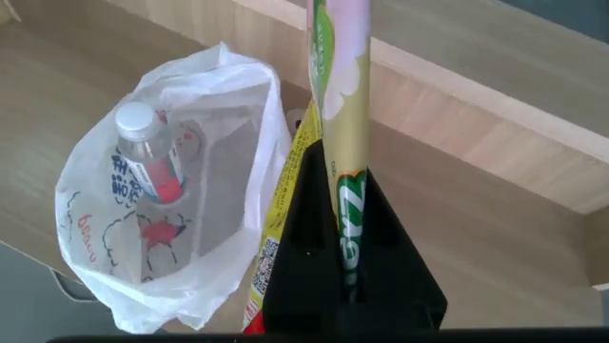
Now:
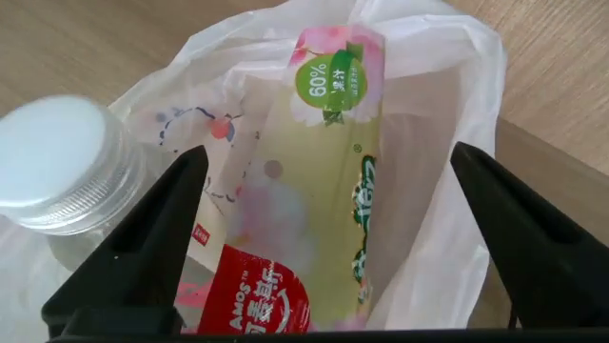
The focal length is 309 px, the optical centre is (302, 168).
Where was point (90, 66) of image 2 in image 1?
[87, 90]
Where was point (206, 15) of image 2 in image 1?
[158, 53]
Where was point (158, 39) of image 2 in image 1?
[128, 71]
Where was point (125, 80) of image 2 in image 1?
[111, 97]
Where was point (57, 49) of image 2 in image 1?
[63, 81]
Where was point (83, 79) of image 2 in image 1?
[84, 99]
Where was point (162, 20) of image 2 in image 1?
[129, 58]
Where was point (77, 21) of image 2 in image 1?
[72, 62]
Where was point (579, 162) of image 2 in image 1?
[389, 126]
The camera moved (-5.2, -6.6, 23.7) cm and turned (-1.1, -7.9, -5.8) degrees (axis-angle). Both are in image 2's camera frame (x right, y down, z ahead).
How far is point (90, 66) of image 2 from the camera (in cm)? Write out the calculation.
Same point in image 1: (87, 90)
Lens distortion: small
Corrected for the turn = (87, 90) rotated by (1.1, 7.9, 5.8) degrees = (152, 72)
Shift in x = 152 − 90 = 62 px
Pixels from centre = 152 − 302 = -150 px
Depth = (focal length × move right − pixels from centre × move ahead) ÷ shift = (309 × (-5.2) − (-150) × 23.7) ÷ 62 = (-1606.8 − (-3555)) ÷ 62 = 1948.2 ÷ 62 = 31.4 cm
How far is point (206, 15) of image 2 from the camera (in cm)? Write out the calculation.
Same point in image 1: (158, 53)
Lens distortion: small
Corrected for the turn = (158, 53) rotated by (1.1, 7.9, 5.8) degrees = (218, 41)
Shift in y = 41 − 15 = 26 px
Pixels from centre = 41 − 168 = -127 px
Depth = (focal length × move down − pixels from centre × move ahead) ÷ shift = (309 × (-6.6) − (-127) × 23.7) ÷ 26 = (-2039.4 − (-3009.9)) ÷ 26 = 970.5 ÷ 26 = 37.3 cm
